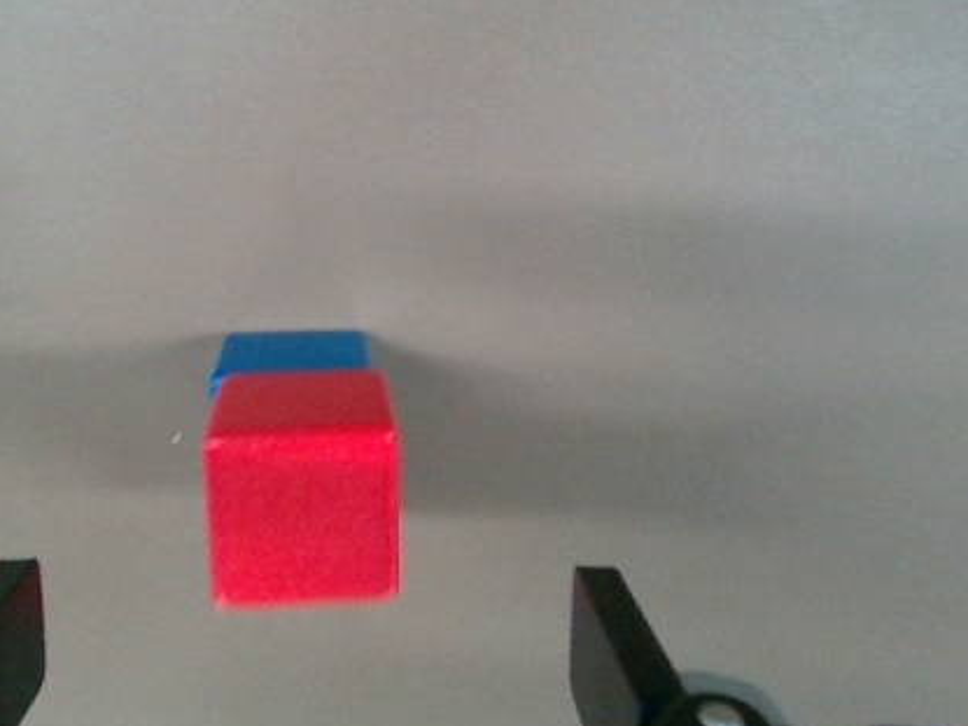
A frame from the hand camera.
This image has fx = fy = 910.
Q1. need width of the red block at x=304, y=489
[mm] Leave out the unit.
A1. 49

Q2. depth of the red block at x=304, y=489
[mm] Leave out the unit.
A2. 234

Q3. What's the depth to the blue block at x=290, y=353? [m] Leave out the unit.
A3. 0.297

